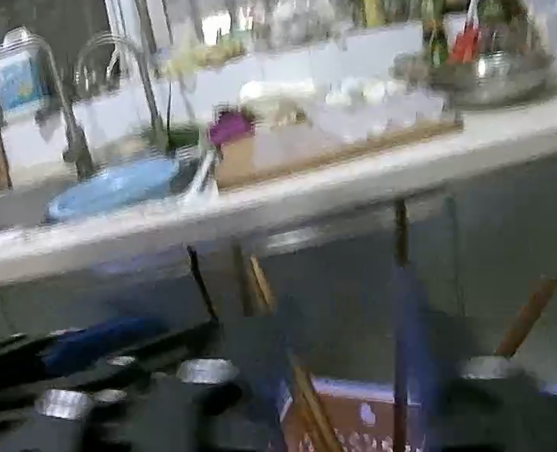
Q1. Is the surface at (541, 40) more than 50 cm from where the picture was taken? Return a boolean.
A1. true

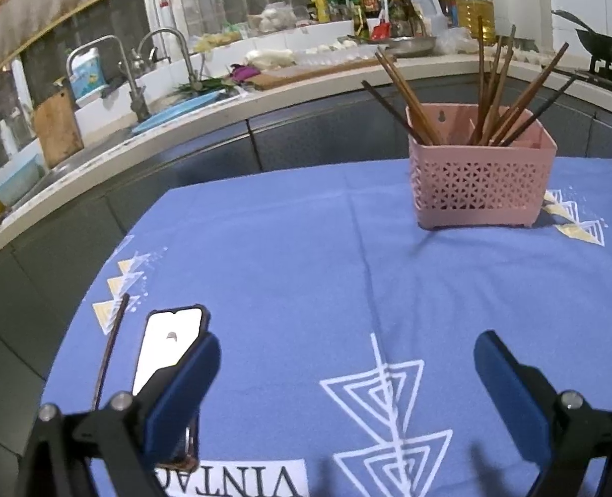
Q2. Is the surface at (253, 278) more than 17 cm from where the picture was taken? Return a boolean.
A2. true

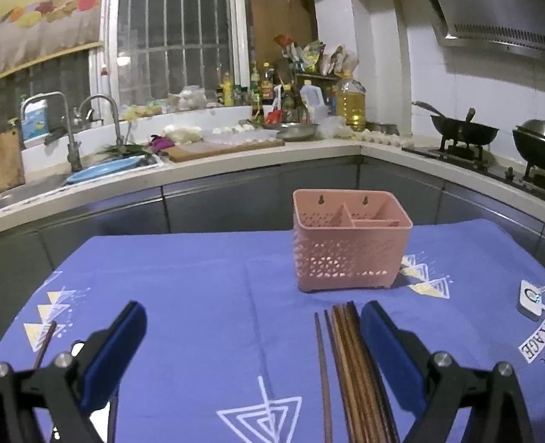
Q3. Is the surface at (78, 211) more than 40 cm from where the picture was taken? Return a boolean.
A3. true

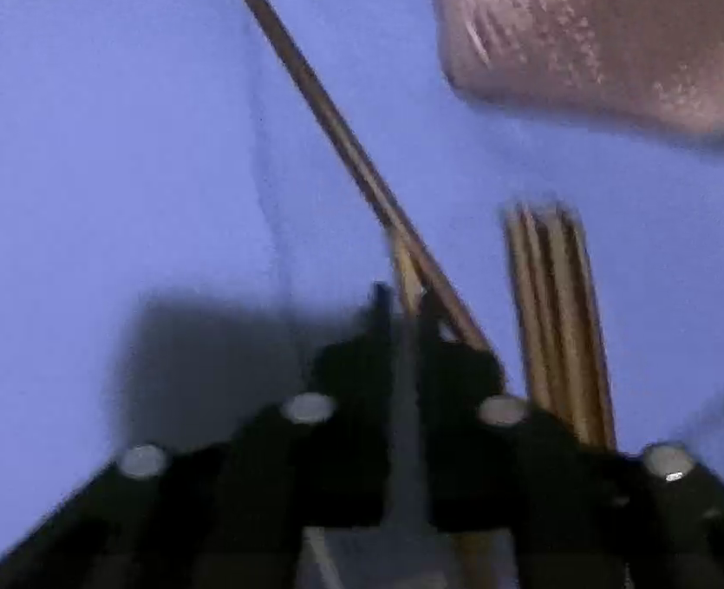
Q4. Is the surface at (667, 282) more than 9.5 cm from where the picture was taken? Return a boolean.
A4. true

